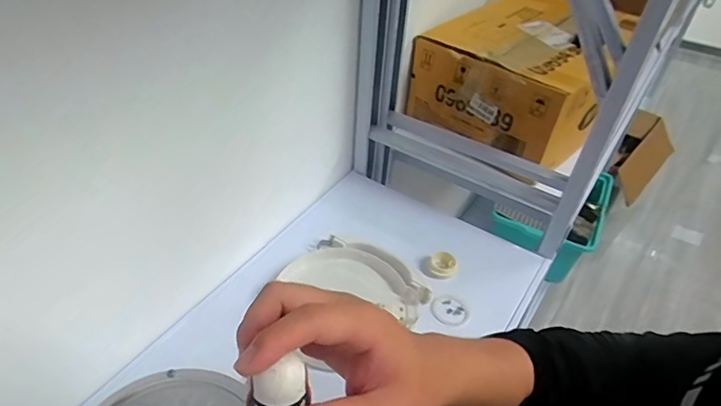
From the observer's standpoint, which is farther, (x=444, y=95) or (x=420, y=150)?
(x=444, y=95)

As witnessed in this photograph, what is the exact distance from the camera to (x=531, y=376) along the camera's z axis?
355 mm

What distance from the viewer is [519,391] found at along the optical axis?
1.137ft

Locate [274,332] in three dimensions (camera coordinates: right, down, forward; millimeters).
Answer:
(-44, 66, 243)

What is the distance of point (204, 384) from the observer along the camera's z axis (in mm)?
440

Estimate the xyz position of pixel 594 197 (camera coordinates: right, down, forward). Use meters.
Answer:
(0.844, -0.019, 1.841)

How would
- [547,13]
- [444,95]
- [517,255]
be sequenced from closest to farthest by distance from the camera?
[517,255] → [444,95] → [547,13]

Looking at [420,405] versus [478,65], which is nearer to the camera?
[420,405]

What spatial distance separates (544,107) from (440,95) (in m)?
0.23

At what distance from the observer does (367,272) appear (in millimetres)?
795

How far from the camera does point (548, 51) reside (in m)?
1.06

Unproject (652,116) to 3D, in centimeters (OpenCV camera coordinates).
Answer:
(133.6, -39.6, 236.5)

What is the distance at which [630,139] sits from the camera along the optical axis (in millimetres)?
2489

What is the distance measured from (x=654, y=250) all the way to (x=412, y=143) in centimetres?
208.0

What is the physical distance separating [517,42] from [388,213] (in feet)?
1.54

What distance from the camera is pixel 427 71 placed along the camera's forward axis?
107.5 centimetres

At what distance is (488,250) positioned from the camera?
96.9 cm

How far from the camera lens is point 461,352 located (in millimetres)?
341

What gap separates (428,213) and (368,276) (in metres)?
0.25

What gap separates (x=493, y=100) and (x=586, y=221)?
3.400 ft

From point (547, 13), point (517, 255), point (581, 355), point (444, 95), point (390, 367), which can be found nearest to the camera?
point (390, 367)

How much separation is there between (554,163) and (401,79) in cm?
39.8

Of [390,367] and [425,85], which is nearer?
[390,367]
